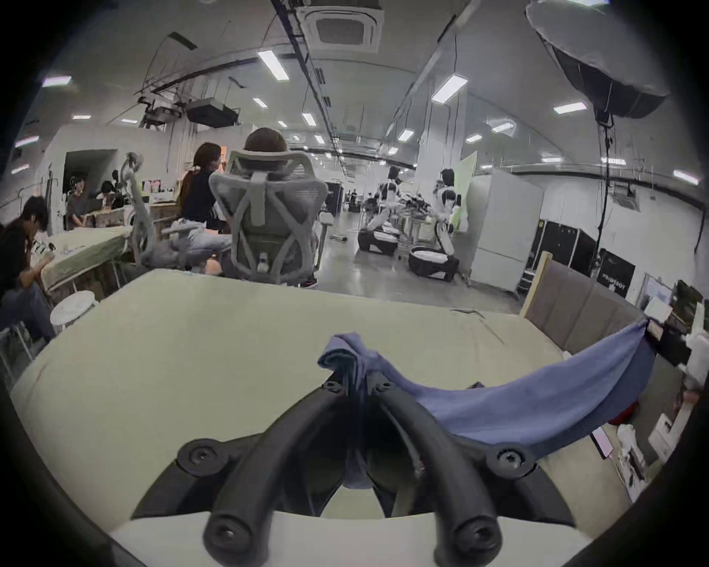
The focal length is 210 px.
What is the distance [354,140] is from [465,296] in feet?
20.856

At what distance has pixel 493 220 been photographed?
8.125 ft

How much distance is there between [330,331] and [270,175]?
1.967 ft

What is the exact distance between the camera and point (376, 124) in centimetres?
564.0

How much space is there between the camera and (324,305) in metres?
0.737

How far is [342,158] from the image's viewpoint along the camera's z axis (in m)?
6.170

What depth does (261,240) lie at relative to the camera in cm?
91.4

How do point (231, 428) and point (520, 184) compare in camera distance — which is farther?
point (520, 184)

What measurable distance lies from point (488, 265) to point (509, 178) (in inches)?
52.49

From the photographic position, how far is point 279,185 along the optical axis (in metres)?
0.689

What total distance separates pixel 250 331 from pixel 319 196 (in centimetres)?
58.0

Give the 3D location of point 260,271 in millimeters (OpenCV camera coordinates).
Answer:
(-453, -58, 935)

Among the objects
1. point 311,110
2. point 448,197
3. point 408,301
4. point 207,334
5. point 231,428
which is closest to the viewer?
point 231,428

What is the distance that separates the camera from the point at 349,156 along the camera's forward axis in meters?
6.135

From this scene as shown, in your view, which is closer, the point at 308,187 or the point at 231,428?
the point at 231,428

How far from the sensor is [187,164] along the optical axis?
4.515 meters

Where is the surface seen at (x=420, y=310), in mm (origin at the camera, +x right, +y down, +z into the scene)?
(265, 108, 823)

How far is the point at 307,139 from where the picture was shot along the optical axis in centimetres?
589.8

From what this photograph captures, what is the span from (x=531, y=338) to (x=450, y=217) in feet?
7.426

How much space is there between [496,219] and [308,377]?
123.26 inches

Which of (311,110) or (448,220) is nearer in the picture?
(448,220)

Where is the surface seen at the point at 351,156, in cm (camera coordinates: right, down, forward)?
(-13.1, -420.6, 613.7)

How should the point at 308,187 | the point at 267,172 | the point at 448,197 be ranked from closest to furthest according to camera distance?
the point at 267,172
the point at 308,187
the point at 448,197
